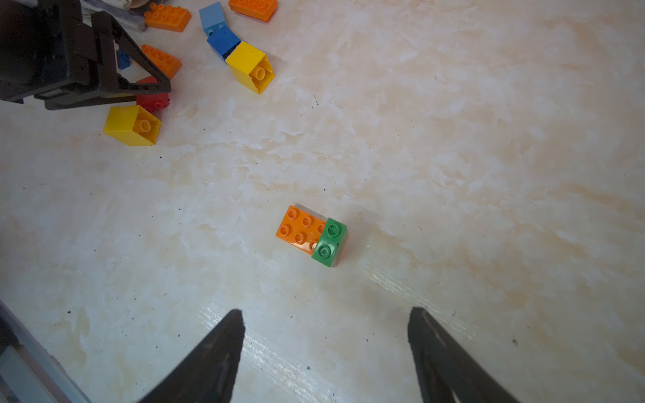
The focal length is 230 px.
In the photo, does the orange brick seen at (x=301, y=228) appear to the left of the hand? yes
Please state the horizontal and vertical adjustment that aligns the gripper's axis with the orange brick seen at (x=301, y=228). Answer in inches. The gripper should go 0.9 in to the left and 1.4 in down.
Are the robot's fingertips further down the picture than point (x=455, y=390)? No.
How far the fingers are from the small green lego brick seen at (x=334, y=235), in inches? The gap is 3.2 in.
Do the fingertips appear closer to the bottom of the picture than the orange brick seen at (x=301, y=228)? Yes.
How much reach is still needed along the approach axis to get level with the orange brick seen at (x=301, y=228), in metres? The orange brick seen at (x=301, y=228): 0.116 m.
